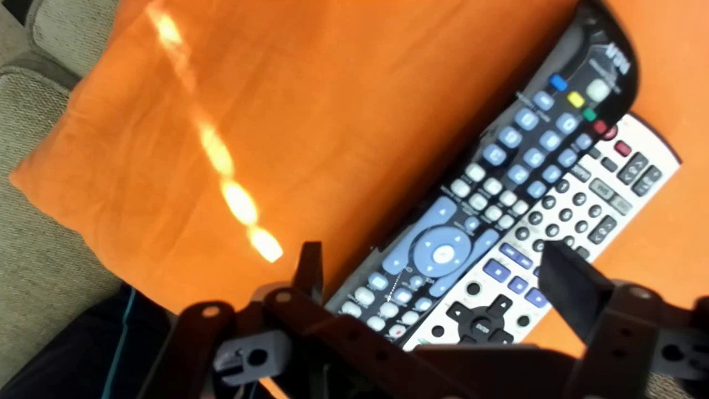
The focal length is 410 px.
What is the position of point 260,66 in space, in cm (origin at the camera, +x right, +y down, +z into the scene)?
(-4.1, -5.8, 17.4)

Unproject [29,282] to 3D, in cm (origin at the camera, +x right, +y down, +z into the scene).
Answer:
(-33.6, 8.3, 41.7)

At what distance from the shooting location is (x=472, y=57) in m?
0.17

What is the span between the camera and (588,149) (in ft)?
0.57

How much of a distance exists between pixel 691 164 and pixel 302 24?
7.63 inches

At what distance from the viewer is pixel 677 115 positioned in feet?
0.61

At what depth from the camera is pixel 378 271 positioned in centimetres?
18.2

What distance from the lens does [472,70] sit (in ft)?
0.56

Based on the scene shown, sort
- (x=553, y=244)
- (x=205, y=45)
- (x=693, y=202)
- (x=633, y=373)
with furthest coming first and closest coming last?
(x=693, y=202), (x=205, y=45), (x=553, y=244), (x=633, y=373)

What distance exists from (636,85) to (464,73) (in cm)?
6.9

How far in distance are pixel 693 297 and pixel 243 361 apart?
0.26 meters

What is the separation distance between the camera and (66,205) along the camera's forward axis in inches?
9.52

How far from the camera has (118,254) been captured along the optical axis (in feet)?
0.76

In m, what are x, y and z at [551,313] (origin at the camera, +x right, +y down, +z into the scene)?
(0.103, 0.059, 0.215)

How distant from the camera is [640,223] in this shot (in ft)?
0.67

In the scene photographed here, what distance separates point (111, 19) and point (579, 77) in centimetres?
39.1

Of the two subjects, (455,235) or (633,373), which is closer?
(633,373)

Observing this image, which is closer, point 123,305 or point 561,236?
point 561,236

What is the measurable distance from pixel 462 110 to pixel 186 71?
0.12 metres

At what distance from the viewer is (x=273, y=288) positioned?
0.12 m

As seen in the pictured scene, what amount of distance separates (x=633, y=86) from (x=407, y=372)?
6.10 inches

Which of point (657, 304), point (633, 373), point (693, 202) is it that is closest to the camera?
point (633, 373)

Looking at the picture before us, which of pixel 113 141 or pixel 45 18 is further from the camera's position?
pixel 45 18
